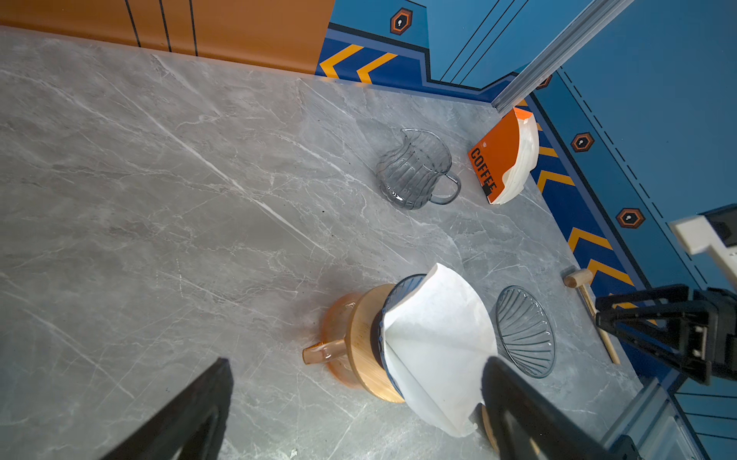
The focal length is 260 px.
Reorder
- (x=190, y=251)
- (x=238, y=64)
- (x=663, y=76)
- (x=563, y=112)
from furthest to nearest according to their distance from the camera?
(x=563, y=112) > (x=663, y=76) > (x=238, y=64) > (x=190, y=251)

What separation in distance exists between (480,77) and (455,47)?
0.15 meters

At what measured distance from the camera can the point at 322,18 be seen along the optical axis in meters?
0.43

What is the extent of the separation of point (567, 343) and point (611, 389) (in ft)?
0.40

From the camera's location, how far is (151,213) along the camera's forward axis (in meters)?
0.29

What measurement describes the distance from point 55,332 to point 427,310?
1.073ft

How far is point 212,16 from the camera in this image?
383mm

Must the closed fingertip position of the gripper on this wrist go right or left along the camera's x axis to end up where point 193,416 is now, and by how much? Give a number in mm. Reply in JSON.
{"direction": "left", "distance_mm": 44}

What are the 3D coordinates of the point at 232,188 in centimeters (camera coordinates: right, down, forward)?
(-16.8, -4.6, 34.3)

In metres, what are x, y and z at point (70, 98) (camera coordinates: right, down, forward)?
(-0.341, -0.140, 0.303)

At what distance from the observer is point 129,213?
284 millimetres

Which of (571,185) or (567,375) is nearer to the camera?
(567,375)

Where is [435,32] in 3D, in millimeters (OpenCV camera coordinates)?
(154, -365, 523)

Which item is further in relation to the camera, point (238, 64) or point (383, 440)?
point (238, 64)

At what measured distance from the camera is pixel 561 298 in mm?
543

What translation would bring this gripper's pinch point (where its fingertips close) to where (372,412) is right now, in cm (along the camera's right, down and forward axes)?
(1.7, 16.0, 21.6)

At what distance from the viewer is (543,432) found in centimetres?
6.7

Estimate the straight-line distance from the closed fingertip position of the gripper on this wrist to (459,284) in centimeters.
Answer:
15.1

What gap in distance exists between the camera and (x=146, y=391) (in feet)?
0.78

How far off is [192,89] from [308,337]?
0.36 m

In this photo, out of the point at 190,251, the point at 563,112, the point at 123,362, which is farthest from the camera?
the point at 563,112

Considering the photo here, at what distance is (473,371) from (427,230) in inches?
10.92

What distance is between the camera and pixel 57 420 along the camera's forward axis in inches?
8.27

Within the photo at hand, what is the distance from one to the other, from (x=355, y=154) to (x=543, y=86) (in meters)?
0.62

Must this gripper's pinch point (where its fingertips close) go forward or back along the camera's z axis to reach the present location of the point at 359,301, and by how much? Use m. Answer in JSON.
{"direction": "forward", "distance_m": 0.155}

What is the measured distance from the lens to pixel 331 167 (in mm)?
423
